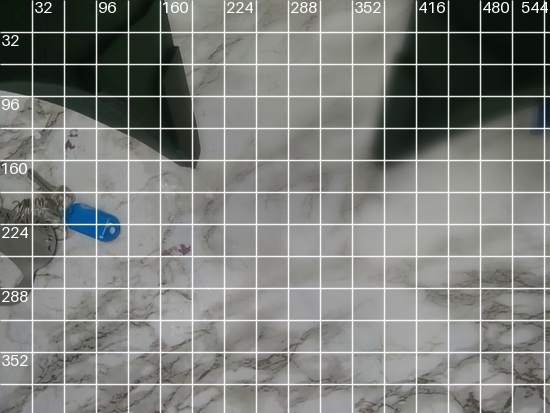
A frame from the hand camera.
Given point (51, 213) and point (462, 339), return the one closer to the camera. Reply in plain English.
Of point (51, 213) and point (462, 339), the one in front from the camera's view is point (462, 339).
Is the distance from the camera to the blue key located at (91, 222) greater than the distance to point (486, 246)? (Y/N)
Y
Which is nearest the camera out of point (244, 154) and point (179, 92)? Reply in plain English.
Point (244, 154) and point (179, 92) differ in depth, and the closer of them is point (179, 92).
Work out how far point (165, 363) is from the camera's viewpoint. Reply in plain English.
Along the camera's viewing axis, point (165, 363) is 25.4 cm out.
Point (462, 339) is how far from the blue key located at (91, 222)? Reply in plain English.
The real-world distance between the blue key located at (91, 222) and point (462, 339) is approximately 28.6 cm.
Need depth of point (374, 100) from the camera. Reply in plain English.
The depth at point (374, 100) is 24.5 cm.
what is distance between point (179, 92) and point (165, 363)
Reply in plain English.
From point (179, 92) to point (165, 363) it is 21.3 cm.
